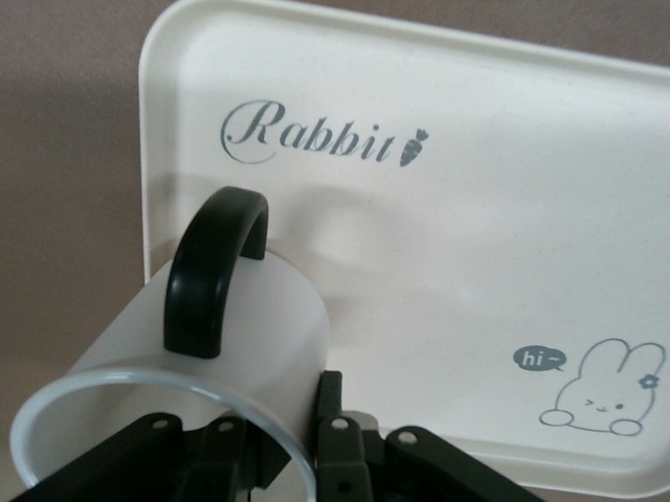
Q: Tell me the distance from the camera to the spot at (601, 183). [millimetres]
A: 175 millimetres
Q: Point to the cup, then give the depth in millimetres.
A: (199, 366), 102 millimetres
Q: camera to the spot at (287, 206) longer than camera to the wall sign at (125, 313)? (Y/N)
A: not in view
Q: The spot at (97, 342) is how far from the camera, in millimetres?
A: 117 millimetres
